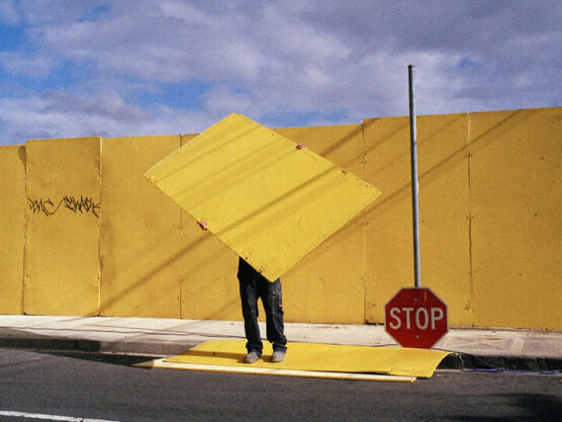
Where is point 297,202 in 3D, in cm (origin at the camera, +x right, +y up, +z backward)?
(15, 7, -582)

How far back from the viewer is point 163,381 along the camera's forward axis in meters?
5.66

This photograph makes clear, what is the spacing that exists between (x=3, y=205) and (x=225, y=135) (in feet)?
18.1

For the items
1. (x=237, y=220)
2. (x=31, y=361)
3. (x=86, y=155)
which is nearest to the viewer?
(x=237, y=220)

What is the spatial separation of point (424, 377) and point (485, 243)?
3161 mm

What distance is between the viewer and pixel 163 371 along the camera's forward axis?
6.07m

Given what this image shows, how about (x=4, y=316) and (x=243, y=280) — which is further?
(x=4, y=316)

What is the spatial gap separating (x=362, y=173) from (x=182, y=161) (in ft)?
10.9

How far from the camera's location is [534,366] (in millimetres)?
6186

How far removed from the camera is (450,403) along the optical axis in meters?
4.78

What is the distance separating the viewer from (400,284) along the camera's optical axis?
8508 mm

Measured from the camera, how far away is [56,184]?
389 inches

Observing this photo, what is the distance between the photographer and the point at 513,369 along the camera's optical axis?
6201 mm

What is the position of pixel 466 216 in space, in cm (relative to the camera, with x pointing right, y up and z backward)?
(239, -7, -829)

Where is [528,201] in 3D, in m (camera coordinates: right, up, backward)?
(3.10, 0.11, -8.10)

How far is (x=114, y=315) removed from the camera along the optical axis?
9.61 meters

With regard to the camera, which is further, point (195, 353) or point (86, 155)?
point (86, 155)

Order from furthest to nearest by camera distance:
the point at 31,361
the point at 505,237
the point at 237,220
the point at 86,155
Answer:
the point at 86,155 → the point at 505,237 → the point at 31,361 → the point at 237,220

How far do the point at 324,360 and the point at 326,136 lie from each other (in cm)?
364

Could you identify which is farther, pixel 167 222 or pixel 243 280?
pixel 167 222

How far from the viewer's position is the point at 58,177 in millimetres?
9881

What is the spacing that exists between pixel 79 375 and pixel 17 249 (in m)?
4.75

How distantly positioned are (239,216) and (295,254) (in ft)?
2.12
